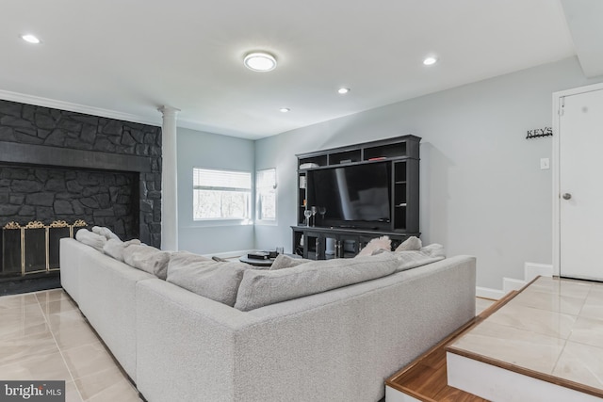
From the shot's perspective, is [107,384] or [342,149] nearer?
[107,384]

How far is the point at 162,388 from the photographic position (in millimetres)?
1429

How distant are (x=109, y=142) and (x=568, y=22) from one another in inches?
222

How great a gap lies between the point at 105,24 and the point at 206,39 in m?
0.80

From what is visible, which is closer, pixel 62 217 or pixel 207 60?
pixel 207 60

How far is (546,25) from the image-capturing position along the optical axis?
268 centimetres

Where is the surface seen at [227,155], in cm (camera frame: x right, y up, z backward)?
(-154, 94, -668)

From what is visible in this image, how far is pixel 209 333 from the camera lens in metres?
1.10

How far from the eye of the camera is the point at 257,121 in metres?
5.67

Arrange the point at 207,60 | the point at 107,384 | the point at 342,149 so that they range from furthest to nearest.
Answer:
the point at 342,149, the point at 207,60, the point at 107,384

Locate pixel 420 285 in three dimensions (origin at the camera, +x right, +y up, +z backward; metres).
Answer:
(0.68, -0.48, -1.82)

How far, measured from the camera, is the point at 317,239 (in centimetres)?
522

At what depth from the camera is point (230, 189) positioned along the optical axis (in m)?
6.76

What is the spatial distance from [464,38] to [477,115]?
4.14 ft

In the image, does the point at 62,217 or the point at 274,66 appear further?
the point at 62,217

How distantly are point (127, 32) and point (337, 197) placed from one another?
11.4 ft

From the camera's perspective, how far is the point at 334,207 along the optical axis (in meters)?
5.26

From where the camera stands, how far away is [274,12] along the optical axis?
250cm

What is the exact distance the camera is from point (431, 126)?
14.0 feet

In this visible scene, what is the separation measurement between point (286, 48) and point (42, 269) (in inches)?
171

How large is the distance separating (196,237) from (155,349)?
488 cm

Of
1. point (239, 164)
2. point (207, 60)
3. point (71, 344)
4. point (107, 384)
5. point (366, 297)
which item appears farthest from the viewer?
point (239, 164)

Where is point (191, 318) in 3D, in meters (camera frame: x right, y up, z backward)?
(-0.42, -0.45, -1.21)
